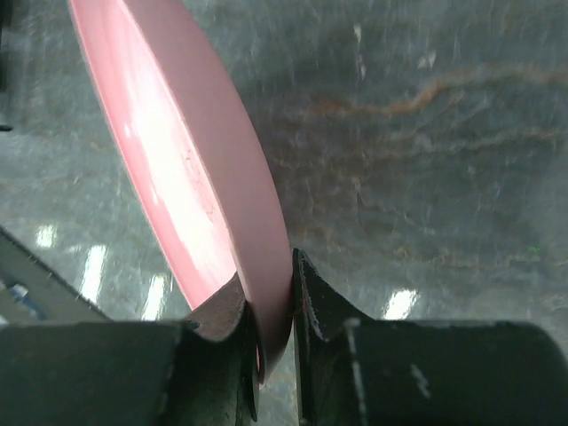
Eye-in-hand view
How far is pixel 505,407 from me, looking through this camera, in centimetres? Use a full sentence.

From where the picture was taken, pixel 505,407 is about 2.9 cm away.

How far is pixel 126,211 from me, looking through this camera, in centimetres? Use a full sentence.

From where the picture was taken, pixel 126,211 is about 33.5 cm away.

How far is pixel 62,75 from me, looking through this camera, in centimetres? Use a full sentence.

From where the picture was taken, pixel 62,75 is about 35.7 cm away.

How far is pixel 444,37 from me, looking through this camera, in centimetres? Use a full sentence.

From where the picture was taken, pixel 444,37 is about 19.7 cm away.

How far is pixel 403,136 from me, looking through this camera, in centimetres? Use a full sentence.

From where the picture was taken, pixel 403,136 is about 21.3 cm away.

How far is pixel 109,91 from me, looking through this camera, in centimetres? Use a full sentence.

From where the picture was taken, pixel 109,91 is about 20.5 cm away.

